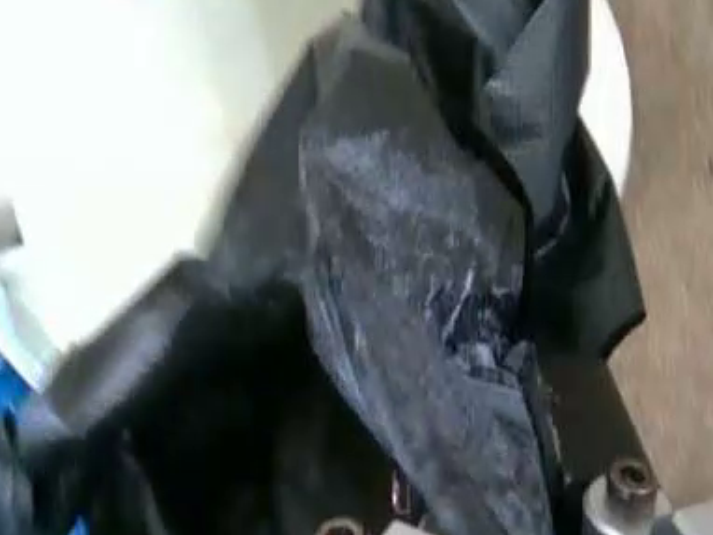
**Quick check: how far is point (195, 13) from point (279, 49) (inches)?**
Around 2.1 in, point to point.

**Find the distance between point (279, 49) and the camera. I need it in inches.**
Roughly 15.2 in.

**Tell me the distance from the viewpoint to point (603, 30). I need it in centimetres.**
Its depth is about 37.8 cm.

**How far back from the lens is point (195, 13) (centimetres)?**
Maybe 35.5 cm.

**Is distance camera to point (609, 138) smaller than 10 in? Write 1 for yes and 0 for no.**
0

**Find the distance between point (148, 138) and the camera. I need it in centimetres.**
The depth is 35.1 cm.

